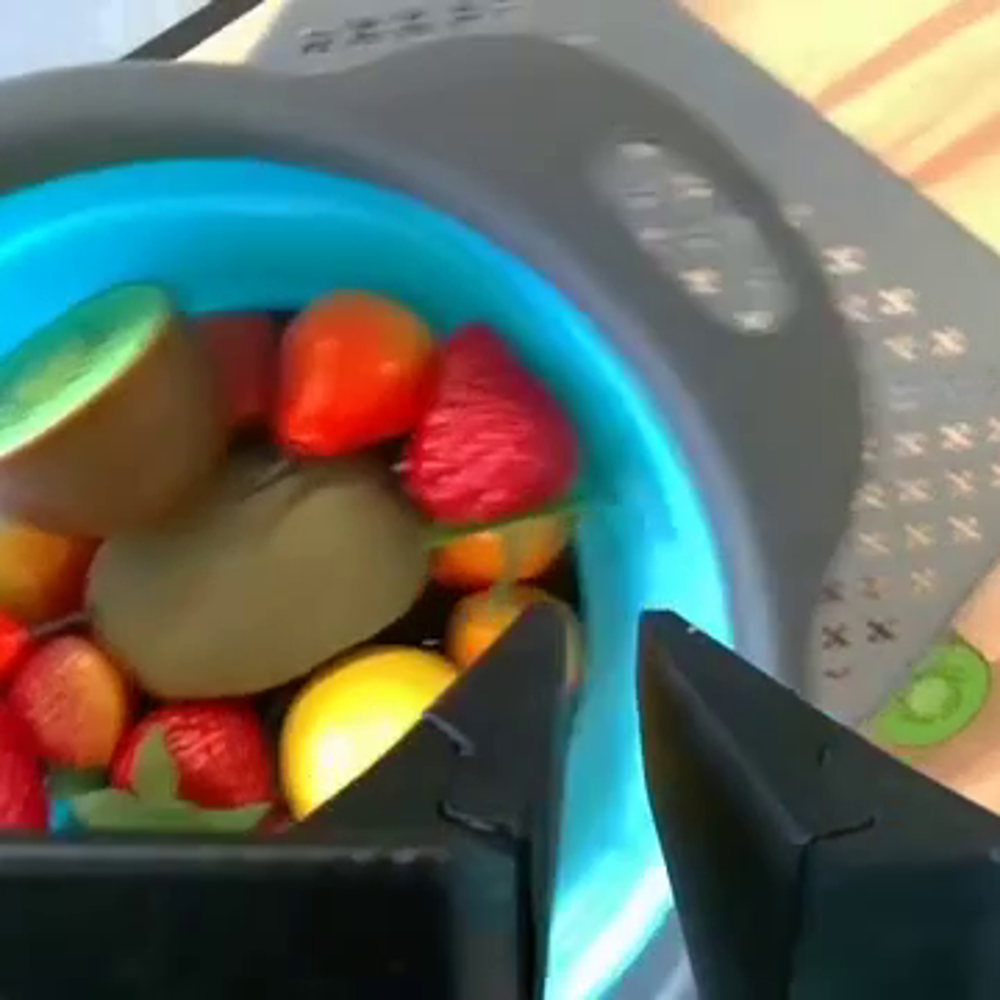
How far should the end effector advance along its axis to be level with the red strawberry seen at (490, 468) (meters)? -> Approximately 0.066 meters.
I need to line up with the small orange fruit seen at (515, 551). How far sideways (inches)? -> Around 0.4 inches to the left.
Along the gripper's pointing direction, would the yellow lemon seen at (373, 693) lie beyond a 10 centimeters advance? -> No.
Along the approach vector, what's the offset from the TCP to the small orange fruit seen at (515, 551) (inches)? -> Estimated 3.2 inches.
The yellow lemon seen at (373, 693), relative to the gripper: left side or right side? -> Left.
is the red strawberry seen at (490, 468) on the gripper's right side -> No.
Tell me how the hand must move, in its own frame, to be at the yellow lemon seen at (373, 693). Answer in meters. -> Move 0.039 meters to the left, 0.040 meters down and 0.059 meters forward.
